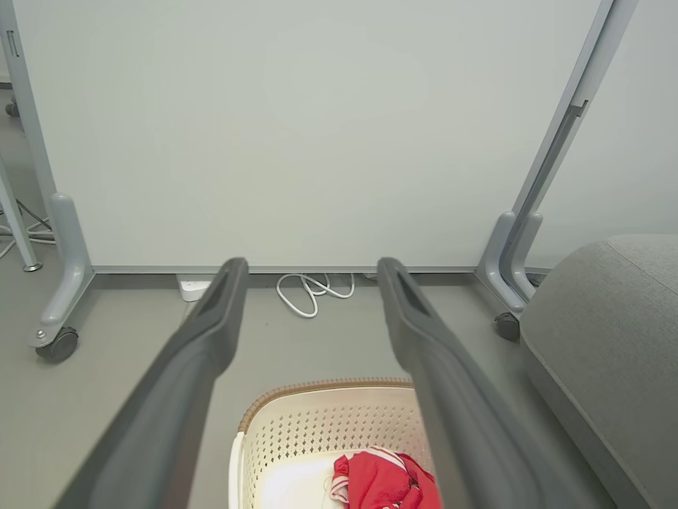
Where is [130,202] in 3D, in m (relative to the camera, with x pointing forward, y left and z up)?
(0.639, 0.399, 0.100)

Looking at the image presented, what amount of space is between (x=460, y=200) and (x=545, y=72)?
0.950ft

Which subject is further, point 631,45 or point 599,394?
point 631,45

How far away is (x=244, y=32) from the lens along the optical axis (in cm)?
52.1

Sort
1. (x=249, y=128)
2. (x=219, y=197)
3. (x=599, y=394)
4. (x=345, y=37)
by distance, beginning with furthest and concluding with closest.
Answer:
(x=219, y=197) > (x=249, y=128) > (x=345, y=37) > (x=599, y=394)

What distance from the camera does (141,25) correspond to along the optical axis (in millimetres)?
488

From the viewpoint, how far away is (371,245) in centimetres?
80.6

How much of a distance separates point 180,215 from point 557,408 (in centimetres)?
76.8

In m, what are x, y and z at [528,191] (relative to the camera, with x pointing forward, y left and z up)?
(0.811, -0.441, 0.148)

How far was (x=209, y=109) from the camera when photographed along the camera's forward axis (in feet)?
1.89

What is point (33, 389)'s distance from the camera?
542mm

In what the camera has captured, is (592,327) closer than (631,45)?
Yes

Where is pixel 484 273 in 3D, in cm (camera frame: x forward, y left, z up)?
(90.7, -37.5, -4.8)

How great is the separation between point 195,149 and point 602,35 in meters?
0.79

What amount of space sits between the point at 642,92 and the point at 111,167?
3.499 ft

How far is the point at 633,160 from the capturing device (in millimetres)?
805

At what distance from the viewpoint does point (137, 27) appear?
0.49m

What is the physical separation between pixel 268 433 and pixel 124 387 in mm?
300

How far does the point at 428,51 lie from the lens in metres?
0.59

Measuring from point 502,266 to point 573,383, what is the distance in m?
0.43

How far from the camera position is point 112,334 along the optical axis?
2.157 ft

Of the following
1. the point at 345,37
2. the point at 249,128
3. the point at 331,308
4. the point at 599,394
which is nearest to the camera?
the point at 599,394

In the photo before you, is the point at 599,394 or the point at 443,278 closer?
the point at 599,394
